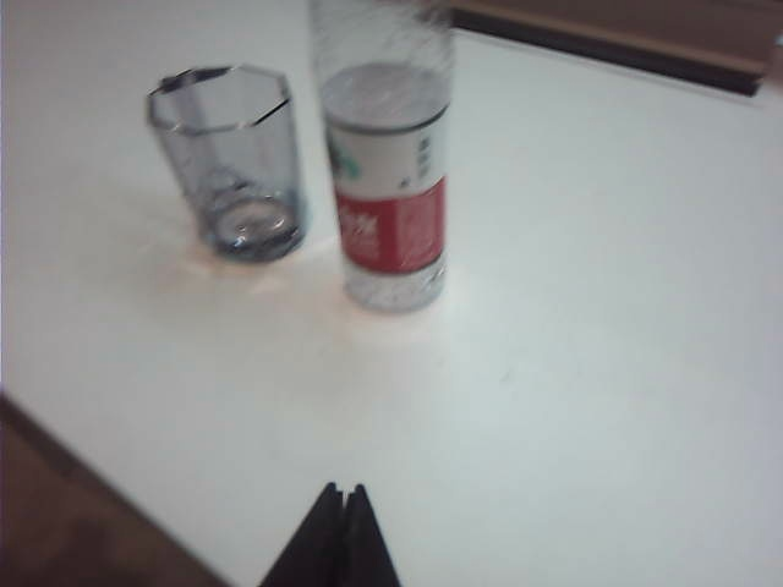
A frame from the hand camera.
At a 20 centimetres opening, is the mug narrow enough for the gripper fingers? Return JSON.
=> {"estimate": true}
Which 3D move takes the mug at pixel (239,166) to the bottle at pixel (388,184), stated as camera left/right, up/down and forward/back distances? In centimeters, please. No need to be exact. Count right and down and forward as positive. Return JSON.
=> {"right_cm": 8, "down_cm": 2, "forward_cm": -5}
